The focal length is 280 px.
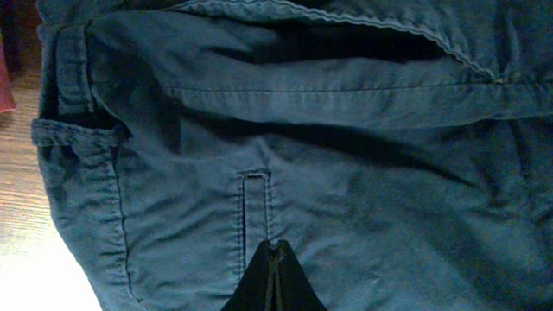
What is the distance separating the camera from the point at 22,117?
175 mm

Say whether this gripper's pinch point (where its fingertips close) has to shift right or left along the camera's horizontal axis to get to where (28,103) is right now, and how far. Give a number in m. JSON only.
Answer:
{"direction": "left", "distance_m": 0.156}

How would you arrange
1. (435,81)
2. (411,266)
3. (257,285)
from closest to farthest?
(257,285), (435,81), (411,266)

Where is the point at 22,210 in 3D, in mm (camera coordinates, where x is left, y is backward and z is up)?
(167, -182, -36)

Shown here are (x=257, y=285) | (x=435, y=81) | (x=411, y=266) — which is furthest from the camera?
(x=411, y=266)

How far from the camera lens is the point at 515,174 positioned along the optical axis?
172 mm

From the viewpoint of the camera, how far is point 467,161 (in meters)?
0.174

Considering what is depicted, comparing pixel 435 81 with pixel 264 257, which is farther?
pixel 435 81

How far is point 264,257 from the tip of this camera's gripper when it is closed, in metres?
0.018

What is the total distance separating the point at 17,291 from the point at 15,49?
0.519 feet

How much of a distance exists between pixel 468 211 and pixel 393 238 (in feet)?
0.168

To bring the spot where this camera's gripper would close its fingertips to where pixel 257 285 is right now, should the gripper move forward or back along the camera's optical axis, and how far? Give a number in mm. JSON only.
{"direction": "back", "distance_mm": 31}

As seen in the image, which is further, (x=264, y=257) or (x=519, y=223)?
(x=519, y=223)

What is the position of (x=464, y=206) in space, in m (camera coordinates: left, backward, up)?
(-0.117, -0.174, -0.032)

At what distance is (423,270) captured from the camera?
0.567ft

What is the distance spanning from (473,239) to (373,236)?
6.5cm

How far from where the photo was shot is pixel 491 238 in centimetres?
17.5

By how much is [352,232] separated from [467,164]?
0.084 m

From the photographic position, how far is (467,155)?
0.572 feet

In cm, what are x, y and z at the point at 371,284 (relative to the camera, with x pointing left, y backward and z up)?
(-5.8, -17.3, -8.0)

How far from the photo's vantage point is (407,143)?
0.174 metres

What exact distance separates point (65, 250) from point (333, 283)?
0.177m

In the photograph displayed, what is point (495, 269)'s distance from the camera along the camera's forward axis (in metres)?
0.177

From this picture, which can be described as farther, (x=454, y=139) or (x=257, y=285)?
(x=454, y=139)

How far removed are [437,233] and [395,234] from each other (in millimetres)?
28

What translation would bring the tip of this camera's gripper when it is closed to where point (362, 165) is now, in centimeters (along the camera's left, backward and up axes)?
(-5.2, -7.3, 2.8)

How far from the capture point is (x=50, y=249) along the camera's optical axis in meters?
0.185
